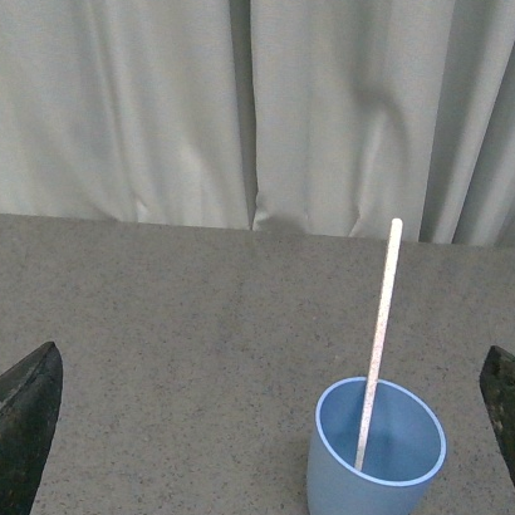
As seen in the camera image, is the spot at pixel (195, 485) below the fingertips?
yes

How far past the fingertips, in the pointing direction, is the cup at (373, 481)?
102 mm

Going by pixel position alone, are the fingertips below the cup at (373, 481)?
no

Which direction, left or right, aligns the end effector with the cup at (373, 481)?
right

